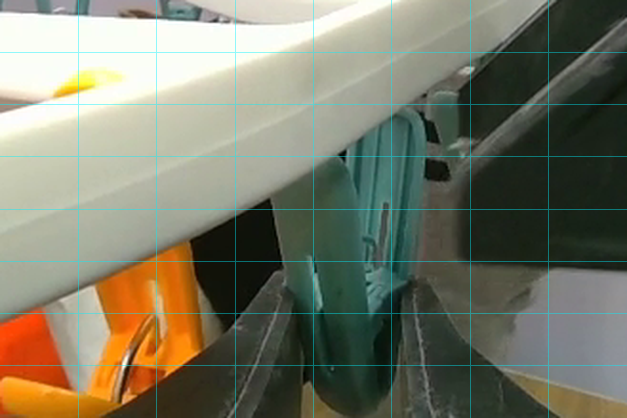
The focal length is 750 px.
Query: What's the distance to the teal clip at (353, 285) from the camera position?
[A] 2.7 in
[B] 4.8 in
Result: [B] 4.8 in
